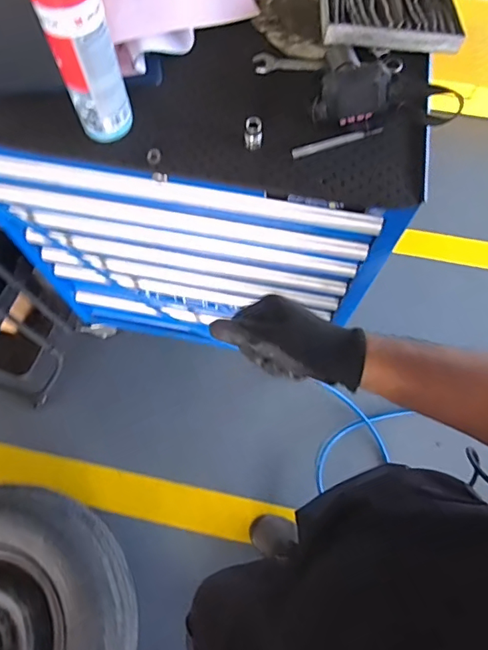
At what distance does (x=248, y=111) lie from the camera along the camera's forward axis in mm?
653

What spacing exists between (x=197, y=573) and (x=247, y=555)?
0.475 ft

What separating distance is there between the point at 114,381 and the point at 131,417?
12.5 centimetres

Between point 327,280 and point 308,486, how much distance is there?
0.779 metres

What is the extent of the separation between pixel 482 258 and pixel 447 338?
0.395 meters

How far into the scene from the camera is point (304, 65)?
2.146 ft

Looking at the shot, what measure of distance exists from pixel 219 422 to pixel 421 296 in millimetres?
938

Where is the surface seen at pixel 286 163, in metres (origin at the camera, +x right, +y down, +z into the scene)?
(0.054, -0.209, 0.608)

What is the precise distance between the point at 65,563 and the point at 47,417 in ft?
1.502

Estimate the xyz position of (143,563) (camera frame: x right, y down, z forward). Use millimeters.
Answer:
(-271, 632, 1361)

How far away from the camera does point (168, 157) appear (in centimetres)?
61.9

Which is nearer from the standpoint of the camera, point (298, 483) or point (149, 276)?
point (149, 276)

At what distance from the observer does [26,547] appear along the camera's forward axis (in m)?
1.193

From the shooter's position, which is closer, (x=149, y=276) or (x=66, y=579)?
(x=149, y=276)

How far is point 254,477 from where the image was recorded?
4.890 ft

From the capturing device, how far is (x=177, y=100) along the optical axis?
65.3cm

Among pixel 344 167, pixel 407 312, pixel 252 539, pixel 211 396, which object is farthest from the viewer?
pixel 407 312

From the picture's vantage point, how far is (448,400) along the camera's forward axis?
42.1 centimetres

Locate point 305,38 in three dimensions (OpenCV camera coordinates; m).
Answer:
(0.092, -0.429, 0.692)

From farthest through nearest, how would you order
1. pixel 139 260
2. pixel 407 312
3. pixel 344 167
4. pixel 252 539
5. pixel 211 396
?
pixel 407 312 → pixel 211 396 → pixel 252 539 → pixel 139 260 → pixel 344 167

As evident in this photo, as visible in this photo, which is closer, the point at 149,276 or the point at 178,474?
the point at 149,276

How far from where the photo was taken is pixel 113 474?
148.3 centimetres

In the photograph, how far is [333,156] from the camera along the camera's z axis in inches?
24.17
